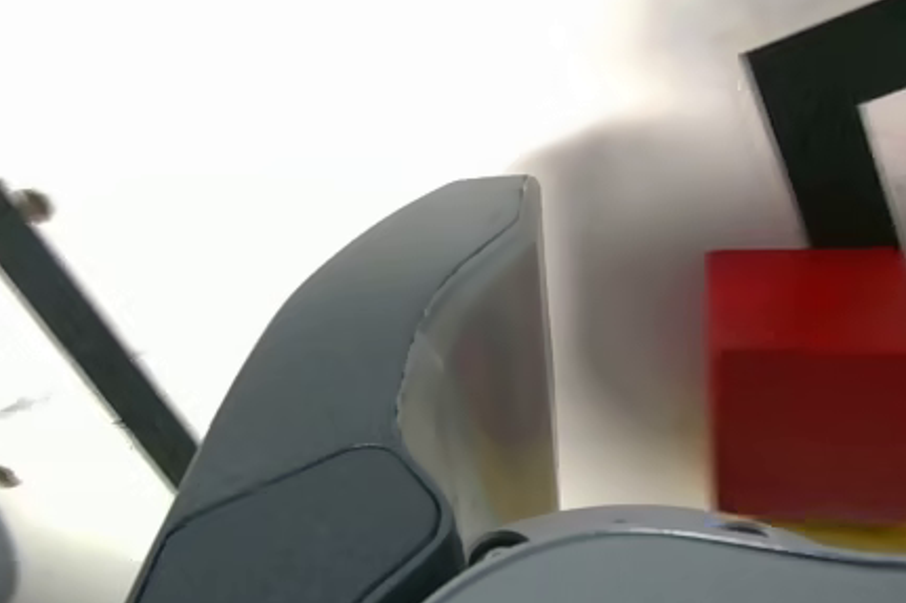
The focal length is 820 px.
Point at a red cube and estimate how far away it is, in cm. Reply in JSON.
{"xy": [827, 362], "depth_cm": 14.0}
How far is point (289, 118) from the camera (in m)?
0.18
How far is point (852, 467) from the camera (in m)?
0.15
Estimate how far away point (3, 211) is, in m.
0.20
